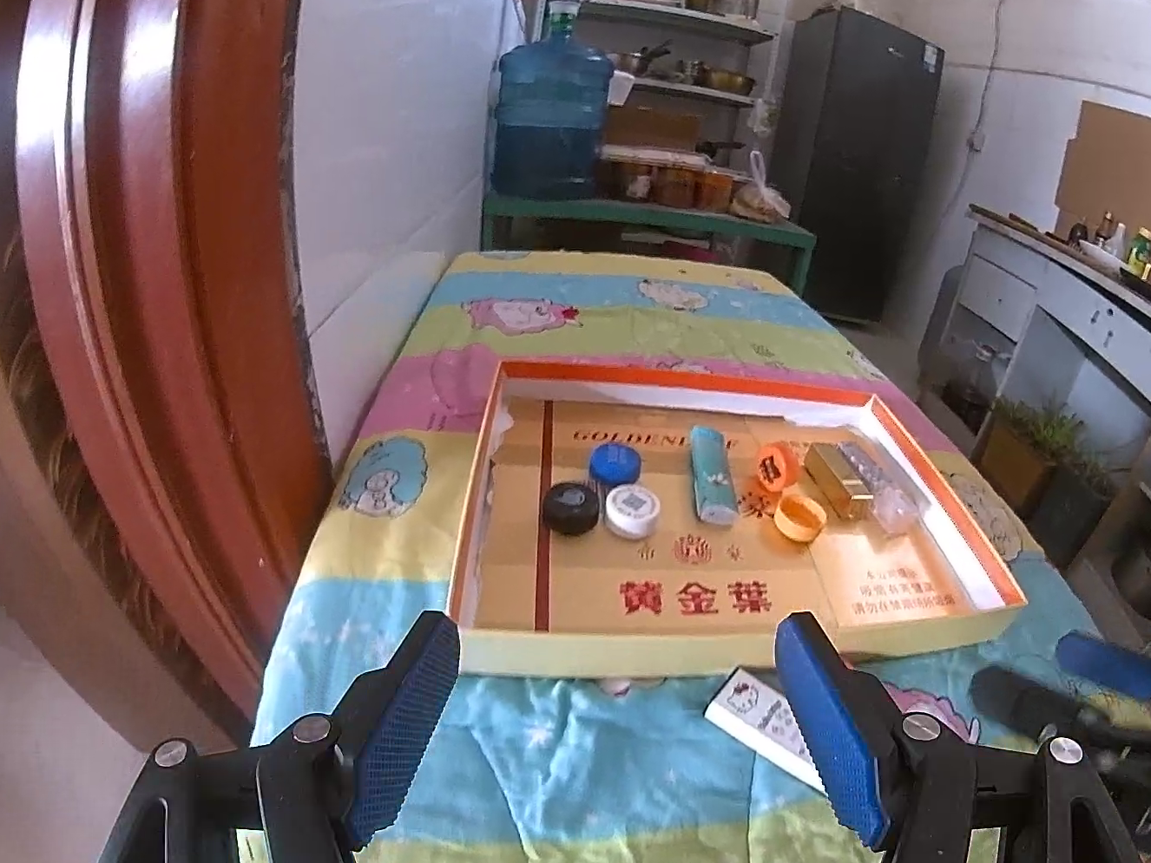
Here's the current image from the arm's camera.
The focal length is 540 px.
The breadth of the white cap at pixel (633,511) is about 0.029 m.
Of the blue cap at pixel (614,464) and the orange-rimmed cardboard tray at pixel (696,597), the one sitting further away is the blue cap.
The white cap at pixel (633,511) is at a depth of 0.278 m.
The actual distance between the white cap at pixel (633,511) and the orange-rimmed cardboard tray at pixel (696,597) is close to 0.055 m.
